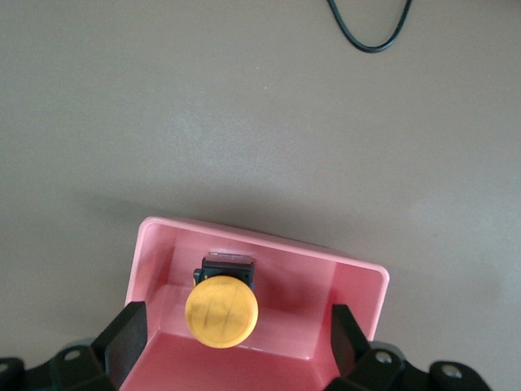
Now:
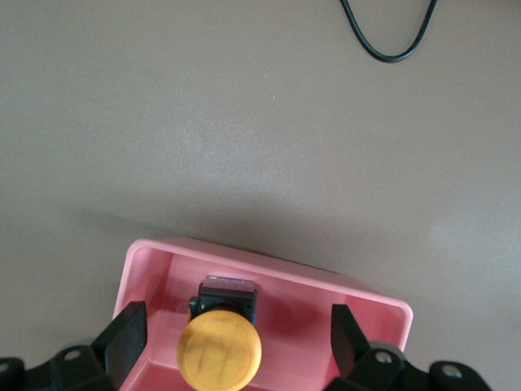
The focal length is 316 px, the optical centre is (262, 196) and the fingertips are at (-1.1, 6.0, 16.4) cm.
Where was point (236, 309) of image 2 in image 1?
[235, 276]
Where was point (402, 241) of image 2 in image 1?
[385, 217]
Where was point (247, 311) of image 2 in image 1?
[245, 279]
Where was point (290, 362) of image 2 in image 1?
[285, 327]
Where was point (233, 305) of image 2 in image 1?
[232, 274]
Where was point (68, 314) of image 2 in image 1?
[85, 291]
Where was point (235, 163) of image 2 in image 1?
[231, 149]
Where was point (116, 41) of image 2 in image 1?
[118, 38]
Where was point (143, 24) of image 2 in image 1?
[142, 21]
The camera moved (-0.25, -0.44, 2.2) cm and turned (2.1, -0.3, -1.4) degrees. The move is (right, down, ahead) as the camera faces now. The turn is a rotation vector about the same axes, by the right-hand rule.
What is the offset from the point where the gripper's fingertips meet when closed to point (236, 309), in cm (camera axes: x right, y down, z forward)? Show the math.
Same point in image 1: (235, 276)
Lens distortion: small
With the camera's turn undone = (235, 276) rotated by (-2.1, 0.3, 1.4) degrees = (234, 288)
Parallax in y = 288 − 309 = -21 px
Pixels from centre = 288 − 196 = 92 px
Depth = (focal length × move down − pixels from centre × move ahead) / parallax = (316 × (-0.44) − 92 × 2.2) / (-21) = (-139.04 − 202.4) / (-21) = -341.44 / (-21) = 16.3 cm
Right of the camera = (x − centre x) × depth / focal length = (236 − 262) × 16.3 / 316 = -1.3 cm
Down from the camera = (y − centre y) × depth / focal length = (309 − 196) × 16.3 / 316 = 5.8 cm
Offset = (right, down, depth) − fingertips = (-1.3, 5.8, 16.3) − (-1.1, 6.0, 16.4) = (-0.2, -0.2, -0.1) cm
Between the fingers? yes
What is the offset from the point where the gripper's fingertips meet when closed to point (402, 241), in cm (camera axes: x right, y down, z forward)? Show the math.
Same point in image 1: (385, 217)
Lens distortion: small
With the camera's turn undone = (385, 217) rotated by (-2.1, 0.3, 1.4) degrees = (387, 232)
Parallax in x = 387 − 402 = -15 px
Pixels from centre = 387 − 262 = 125 px
Depth = (focal length × move right − pixels from centre × move ahead) / parallax = (316 × (-0.25) − 125 × 2.2) / (-15) = (-79 − 275) / (-15) = -354 / (-15) = 23.6 cm
Right of the camera = (x − centre x) × depth / focal length = (402 − 262) × 23.6 / 316 = 10.5 cm
Down from the camera = (y − centre y) × depth / focal length = (241 − 196) × 23.6 / 316 = 3.4 cm
Offset = (right, down, depth) − fingertips = (10.5, 3.4, 23.6) − (-1.1, 6.0, 16.4) = (11.6, -2.6, 7.2) cm
Between the fingers? no
